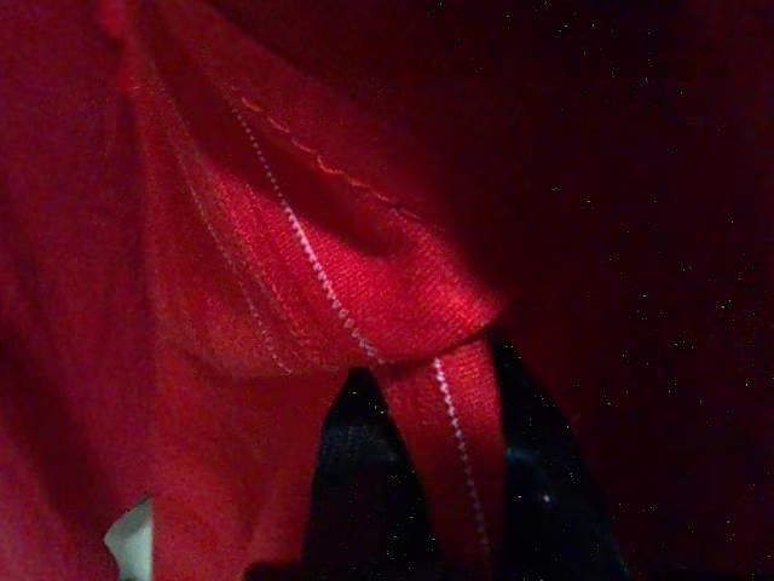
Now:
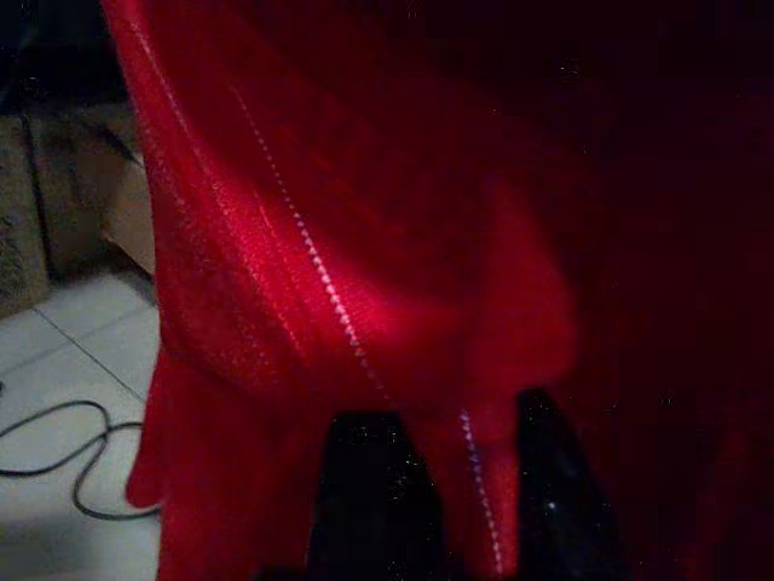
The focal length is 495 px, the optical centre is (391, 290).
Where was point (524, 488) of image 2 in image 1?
on the gripper
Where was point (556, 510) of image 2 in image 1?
on the gripper
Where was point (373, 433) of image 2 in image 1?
on the gripper
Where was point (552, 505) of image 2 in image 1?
on the gripper
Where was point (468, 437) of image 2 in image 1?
on the gripper
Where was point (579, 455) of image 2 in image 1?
on the gripper
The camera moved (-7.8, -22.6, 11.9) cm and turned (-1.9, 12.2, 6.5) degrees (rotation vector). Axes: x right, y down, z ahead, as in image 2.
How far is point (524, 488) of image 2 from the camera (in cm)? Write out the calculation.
In image 1: it moves with the camera, so can't triangulate
Depth by eye ≈ 6.9 cm
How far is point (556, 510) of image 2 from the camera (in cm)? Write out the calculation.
In image 1: it moves with the camera, so can't triangulate
Depth by eye ≈ 6.4 cm
